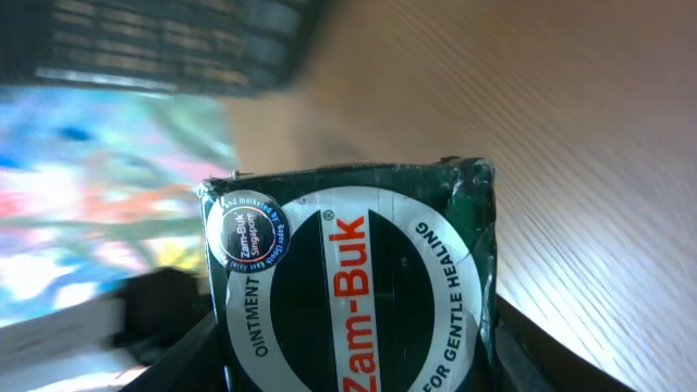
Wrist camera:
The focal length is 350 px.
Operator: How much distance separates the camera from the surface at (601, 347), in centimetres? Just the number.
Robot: 15.2
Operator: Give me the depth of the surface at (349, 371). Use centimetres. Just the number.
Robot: 7.6
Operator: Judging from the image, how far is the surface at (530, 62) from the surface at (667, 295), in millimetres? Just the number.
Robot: 121
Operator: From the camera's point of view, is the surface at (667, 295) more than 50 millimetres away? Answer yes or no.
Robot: yes
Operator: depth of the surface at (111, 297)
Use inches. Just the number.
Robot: 13.5
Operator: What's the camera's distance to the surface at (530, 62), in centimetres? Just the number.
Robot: 18.4
